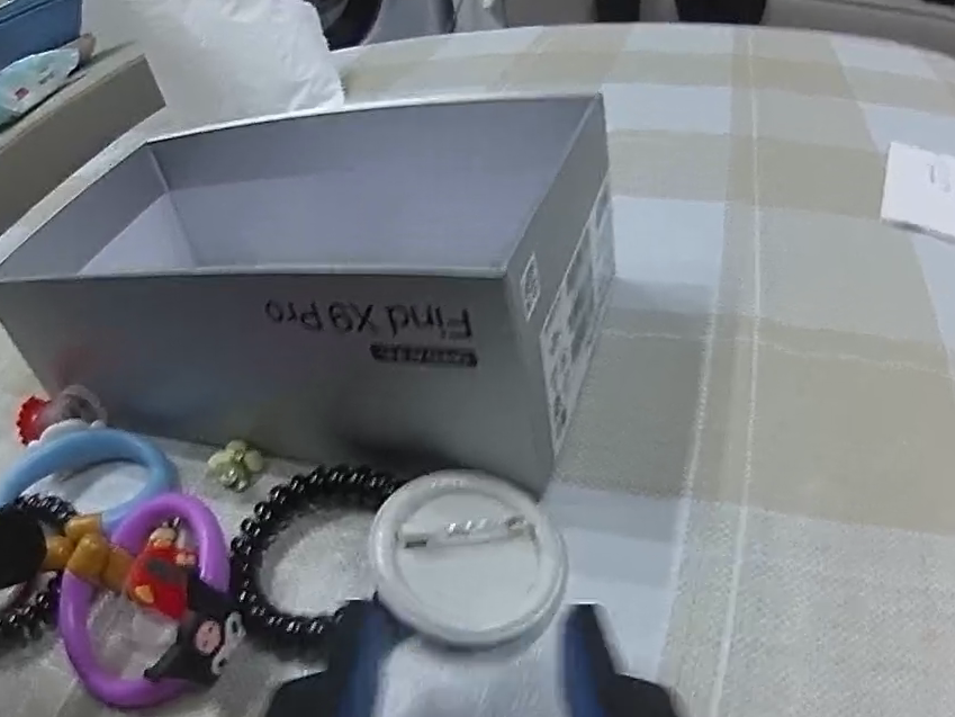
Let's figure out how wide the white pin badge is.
4.3 centimeters.
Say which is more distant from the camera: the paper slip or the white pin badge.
The paper slip.
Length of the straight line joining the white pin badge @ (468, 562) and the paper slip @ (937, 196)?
25.0 centimeters.
